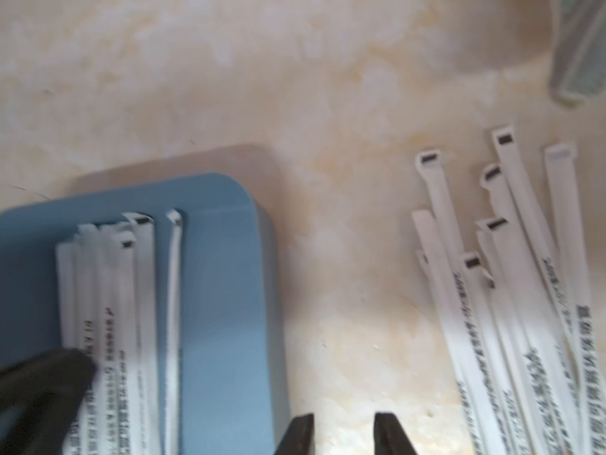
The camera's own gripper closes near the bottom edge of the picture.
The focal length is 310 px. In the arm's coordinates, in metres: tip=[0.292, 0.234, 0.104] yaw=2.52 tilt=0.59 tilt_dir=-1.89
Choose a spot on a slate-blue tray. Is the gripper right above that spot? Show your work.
Slate-blue tray: pixel (233, 387)
Going straight down, the gripper lands at: (366, 374)
Offset right in the image ≈ -0.085 m
Offset up in the image ≈ -0.012 m
Image right, in the arm's axes = (cos(yaw), sin(yaw)) = (cos(2.52), sin(2.52)) = (-0.813, 0.582)
Image up, in the arm's axes = (-sin(yaw), cos(yaw)) = (-0.582, -0.813)
Move = offset right × image right + offset up × image up = -0.085 × (-0.813, 0.582) + (-0.012) × (-0.582, -0.813) = (0.076, -0.040) m
New position = tip + move = (0.292, 0.234) + (0.076, -0.040) = (0.368, 0.194) m
Length of the move = √(0.076² + (-0.040)²) = 0.086 m
Lined up (within 0.02 m)? 0.086 ≥ 0.02, so no
